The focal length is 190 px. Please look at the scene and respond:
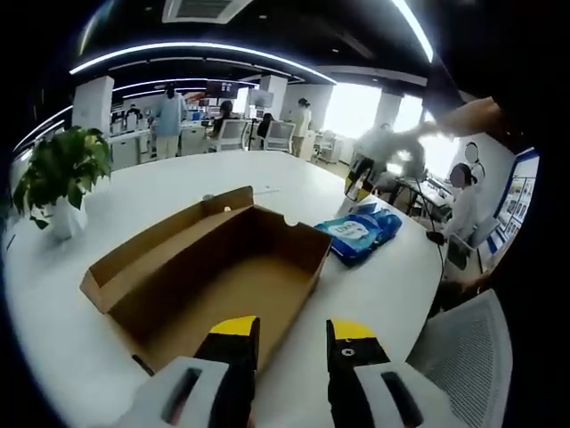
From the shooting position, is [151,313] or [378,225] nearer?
[151,313]

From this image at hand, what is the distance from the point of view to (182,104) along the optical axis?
5.702 ft

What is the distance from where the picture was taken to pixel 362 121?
3.799 metres

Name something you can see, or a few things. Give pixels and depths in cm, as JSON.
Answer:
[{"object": "open box", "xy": [214, 276], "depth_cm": 28.4}, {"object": "blue wipes pack", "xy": [361, 234], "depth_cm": 41.0}]

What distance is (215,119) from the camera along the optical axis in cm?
213.1

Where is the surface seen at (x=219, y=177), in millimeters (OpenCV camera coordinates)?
(-275, -203, 637)

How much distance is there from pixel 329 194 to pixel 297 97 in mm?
5537

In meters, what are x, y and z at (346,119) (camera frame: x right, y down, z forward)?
(1.331, -2.891, 4.020)

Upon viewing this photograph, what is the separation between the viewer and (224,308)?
244 mm

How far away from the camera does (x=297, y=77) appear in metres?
4.099

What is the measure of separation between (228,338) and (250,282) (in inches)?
8.81

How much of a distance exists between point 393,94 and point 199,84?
5.375m

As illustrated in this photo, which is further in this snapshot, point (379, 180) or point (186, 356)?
point (379, 180)

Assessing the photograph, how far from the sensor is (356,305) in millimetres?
295

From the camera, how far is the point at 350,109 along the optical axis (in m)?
3.863

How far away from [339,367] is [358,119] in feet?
16.354

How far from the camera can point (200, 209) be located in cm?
38.6

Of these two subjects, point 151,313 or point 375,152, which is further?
point 375,152
